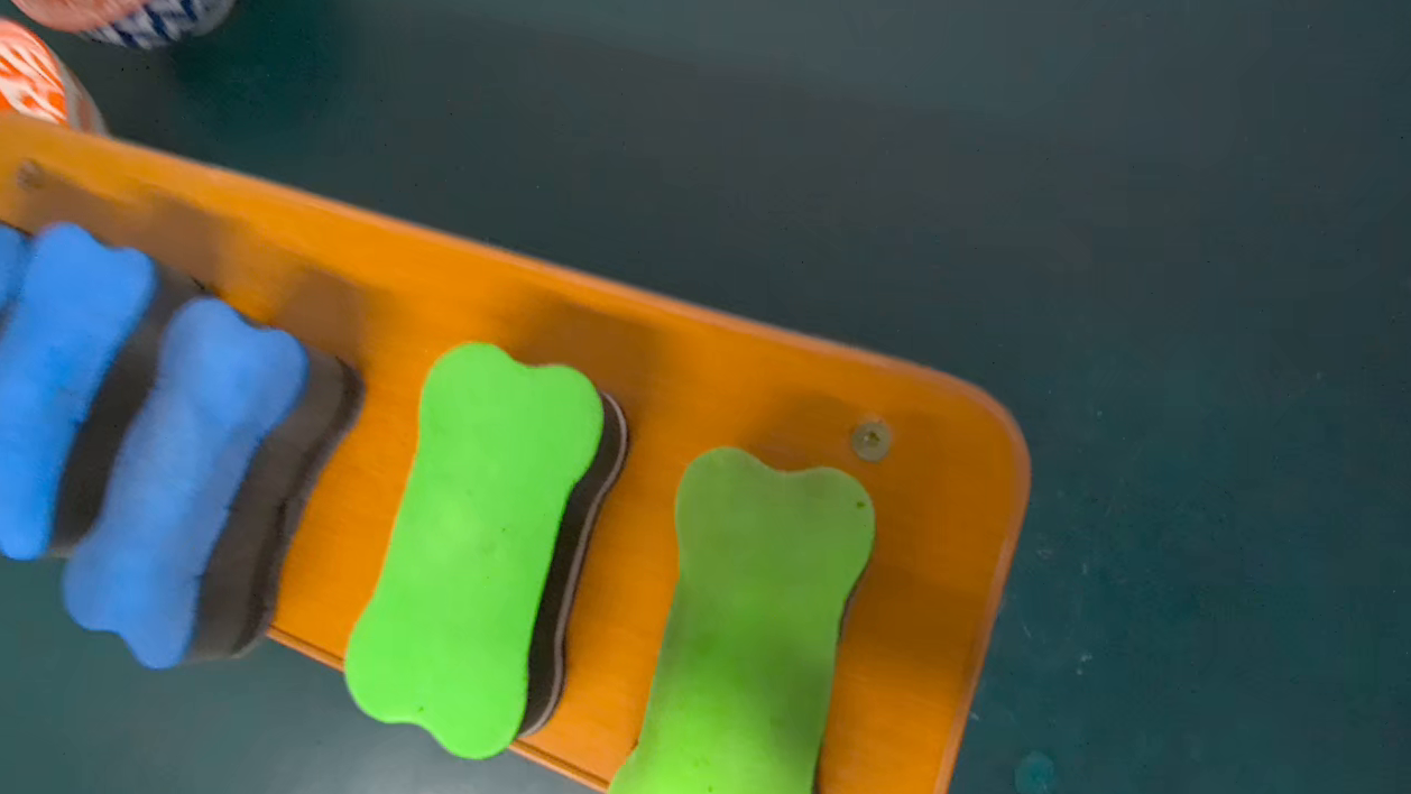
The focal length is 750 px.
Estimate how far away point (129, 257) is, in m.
0.178
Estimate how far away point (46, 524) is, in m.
0.170
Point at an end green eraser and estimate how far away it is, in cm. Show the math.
Location: (738, 683)
Edges: (658, 661), (831, 697)
Span in pixels = √((831 - 658)² + (697 - 661)²) = 177 px
Real span ≈ 3.1 cm
Distance = focal length × real span / span in pixels = 750 × 3.1 / 177 = 13.1 cm
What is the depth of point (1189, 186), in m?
0.287
